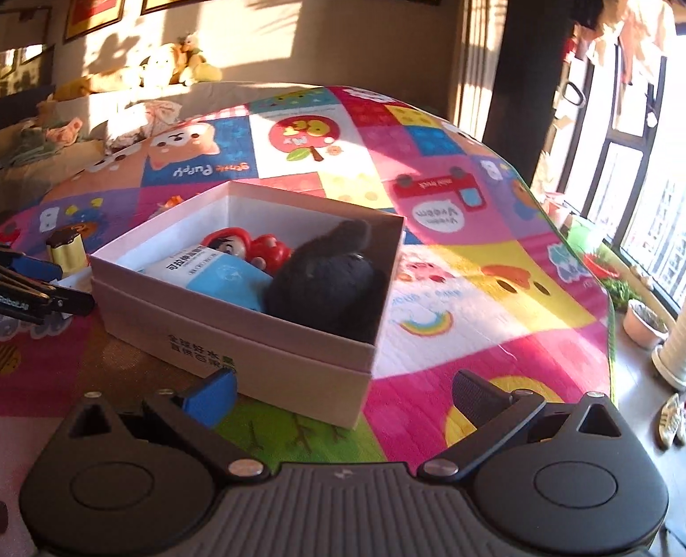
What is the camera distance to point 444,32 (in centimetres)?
108.4

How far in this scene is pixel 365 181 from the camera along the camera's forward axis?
20.62 inches

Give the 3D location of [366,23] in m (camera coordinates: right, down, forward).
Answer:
(0.105, -1.133, 1.140)

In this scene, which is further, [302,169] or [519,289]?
[302,169]

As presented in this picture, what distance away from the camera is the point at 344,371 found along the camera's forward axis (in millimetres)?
158

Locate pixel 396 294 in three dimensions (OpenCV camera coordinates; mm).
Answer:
(52, 15, 317)

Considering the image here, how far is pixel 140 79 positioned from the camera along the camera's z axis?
1.266 m

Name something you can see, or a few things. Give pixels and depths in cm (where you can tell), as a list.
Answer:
- cardboard box (294,352): 16.1 cm
- ribbed white pot (680,348)
- potted plant (644,321)
- shoe (668,421)

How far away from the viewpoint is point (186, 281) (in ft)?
0.655

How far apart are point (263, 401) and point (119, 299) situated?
0.378 ft

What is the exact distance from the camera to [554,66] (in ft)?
2.744

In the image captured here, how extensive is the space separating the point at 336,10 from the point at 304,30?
0.583 ft

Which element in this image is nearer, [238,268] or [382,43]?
[238,268]

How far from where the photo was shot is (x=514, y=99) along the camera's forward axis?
3.077 ft

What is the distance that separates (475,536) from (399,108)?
0.758 metres

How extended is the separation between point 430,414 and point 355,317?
0.083m

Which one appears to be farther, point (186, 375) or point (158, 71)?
point (158, 71)

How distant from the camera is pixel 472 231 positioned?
496mm
